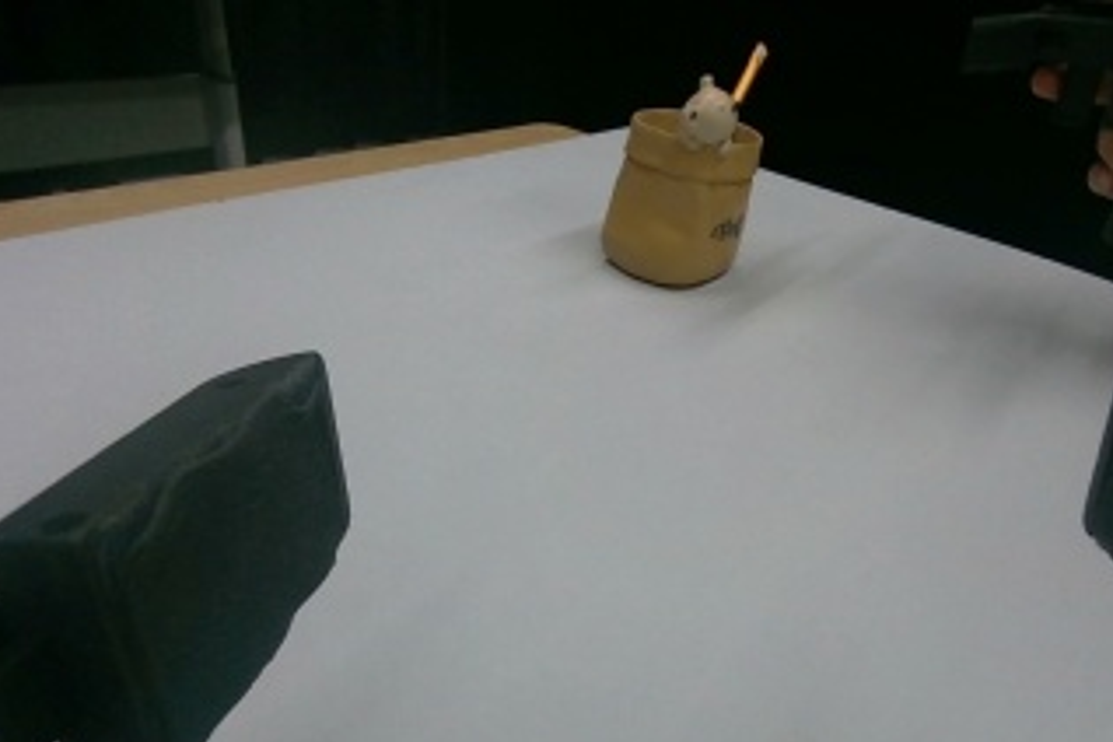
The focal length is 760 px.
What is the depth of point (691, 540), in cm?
25.1
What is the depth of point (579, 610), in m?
0.22
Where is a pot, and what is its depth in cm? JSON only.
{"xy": [677, 201], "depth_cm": 39.4}
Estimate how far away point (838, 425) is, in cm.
32.8
